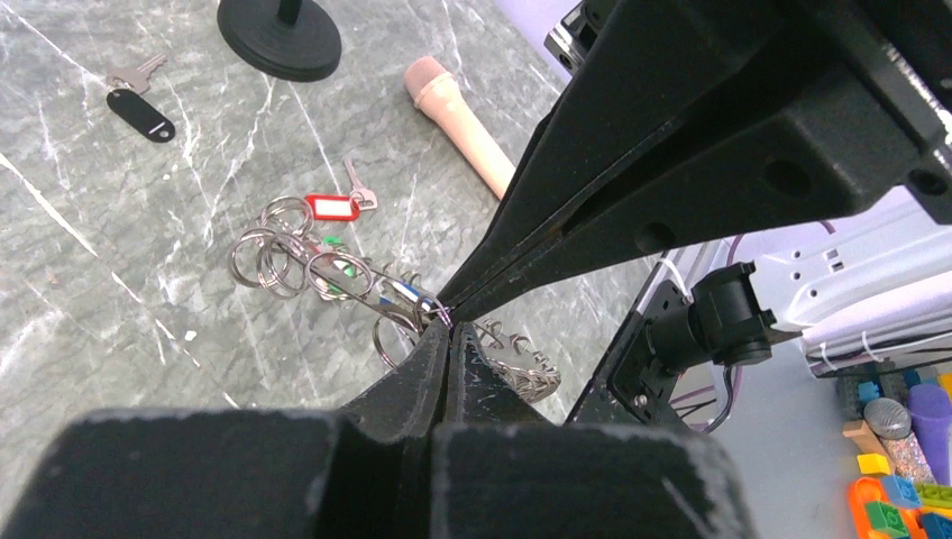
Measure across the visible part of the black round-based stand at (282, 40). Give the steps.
Real span ≈ 10.3 cm
Edges: (226, 40), (339, 40)
Span in the image = 339 - 226 = 113 px
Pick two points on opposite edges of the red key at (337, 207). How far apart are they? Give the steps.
Real span ≈ 4.2 cm
Edges: (309, 206), (360, 209)
Span in the image = √((360 - 309)² + (209 - 206)²) = 51 px
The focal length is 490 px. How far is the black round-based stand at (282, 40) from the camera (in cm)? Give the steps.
Distance from the camera = focal length · real span / span in the image = 490 · 10.3 / 113 = 44.7 cm
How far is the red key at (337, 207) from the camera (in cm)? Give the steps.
Distance from the camera = focal length · real span / span in the image = 490 · 4.2 / 51 = 40.4 cm
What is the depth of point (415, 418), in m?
0.08
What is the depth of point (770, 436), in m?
0.59
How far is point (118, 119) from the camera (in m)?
0.35
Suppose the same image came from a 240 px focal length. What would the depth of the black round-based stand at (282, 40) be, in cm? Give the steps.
Distance from the camera = focal length · real span / span in the image = 240 · 10.3 / 113 = 21.9 cm
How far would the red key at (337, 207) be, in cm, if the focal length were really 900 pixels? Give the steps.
Distance from the camera = focal length · real span / span in the image = 900 · 4.2 / 51 = 74.1 cm
